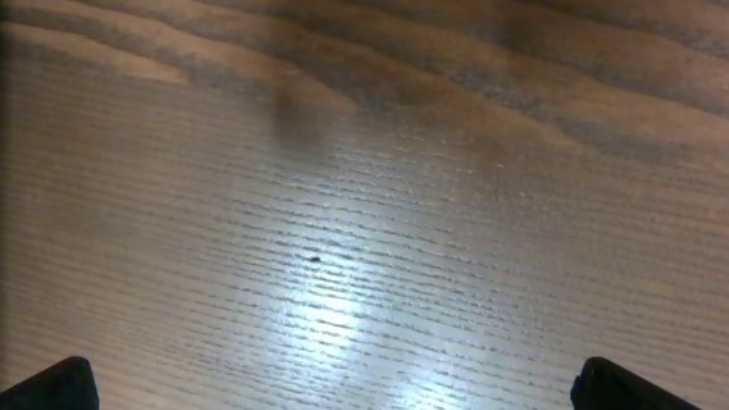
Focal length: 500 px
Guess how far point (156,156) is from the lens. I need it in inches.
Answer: 6.9 in or so.
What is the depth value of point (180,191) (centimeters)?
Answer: The depth is 17.8 cm.
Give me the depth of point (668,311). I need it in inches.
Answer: Depth: 6.9 in.
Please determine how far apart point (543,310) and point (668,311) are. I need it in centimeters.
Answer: Somewhere around 4.1 cm.
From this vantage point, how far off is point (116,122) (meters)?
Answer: I'd estimate 0.174 m.
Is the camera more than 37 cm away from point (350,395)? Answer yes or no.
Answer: no
